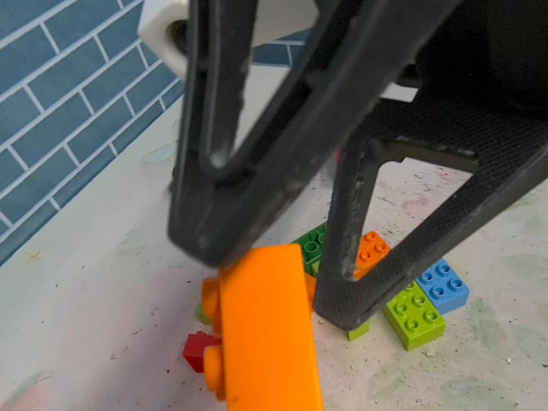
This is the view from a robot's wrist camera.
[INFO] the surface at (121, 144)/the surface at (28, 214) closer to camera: the surface at (28, 214)
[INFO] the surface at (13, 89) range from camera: 48.7 cm
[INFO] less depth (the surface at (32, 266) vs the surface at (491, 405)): the surface at (491, 405)
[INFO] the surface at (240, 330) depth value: 7.4 cm
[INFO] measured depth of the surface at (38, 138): 52.0 cm
